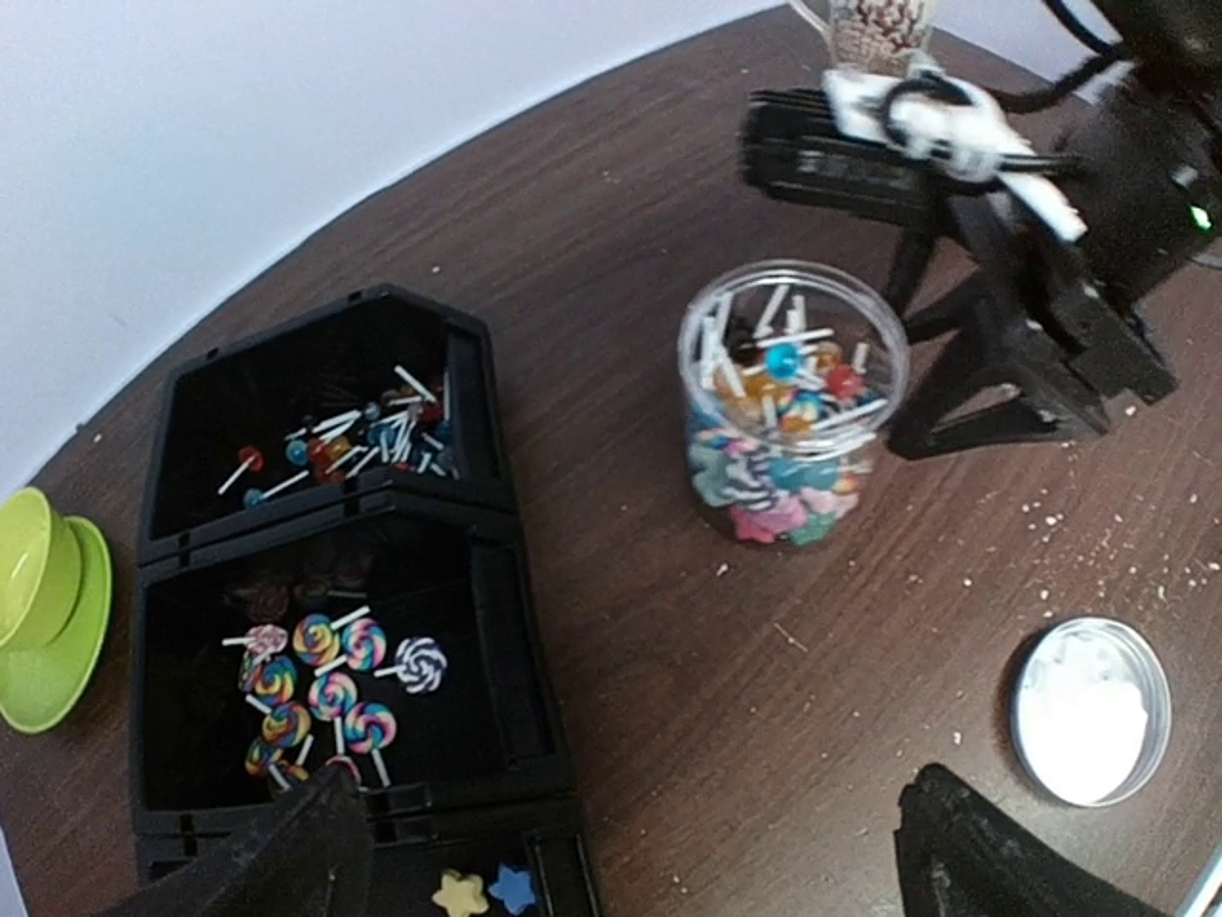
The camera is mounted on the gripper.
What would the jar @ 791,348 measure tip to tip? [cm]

12.2 cm

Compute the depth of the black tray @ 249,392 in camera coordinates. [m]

0.314 m

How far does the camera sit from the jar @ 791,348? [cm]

24.3 cm

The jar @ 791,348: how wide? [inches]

3.1 in

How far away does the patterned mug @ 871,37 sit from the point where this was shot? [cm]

39.3 cm

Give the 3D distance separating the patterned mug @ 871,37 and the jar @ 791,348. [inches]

13.8 in

